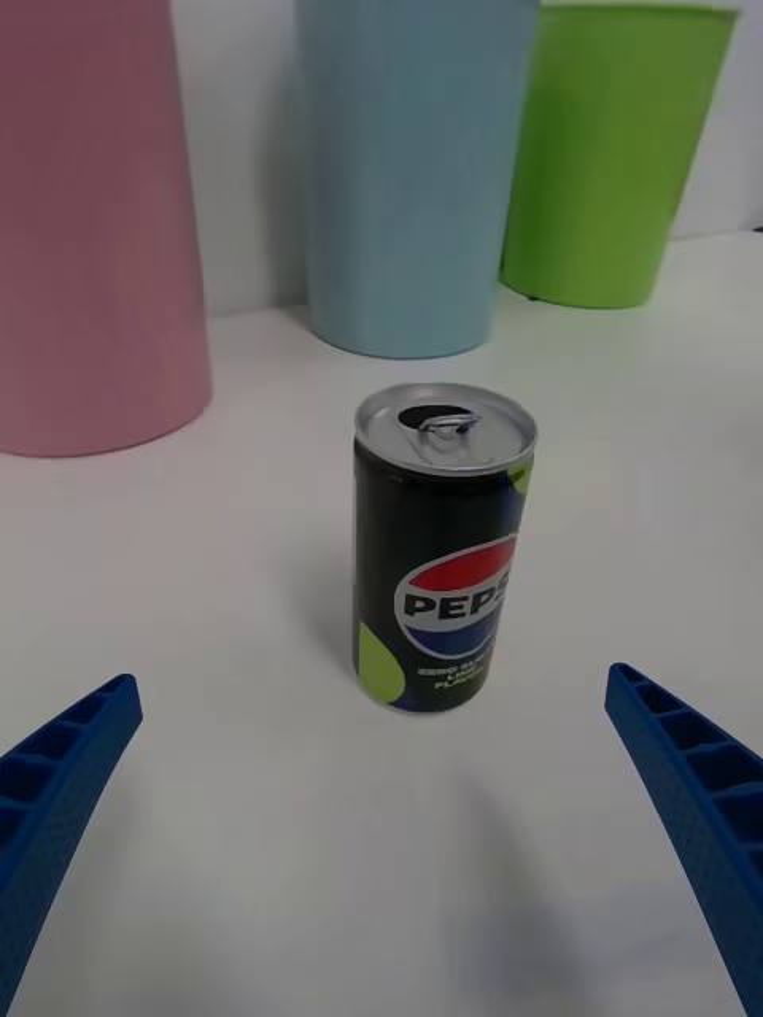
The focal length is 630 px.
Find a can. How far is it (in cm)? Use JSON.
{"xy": [442, 550], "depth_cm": 17.3}
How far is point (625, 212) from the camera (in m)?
0.537
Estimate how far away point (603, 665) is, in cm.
23.6
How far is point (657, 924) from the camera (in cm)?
16.4
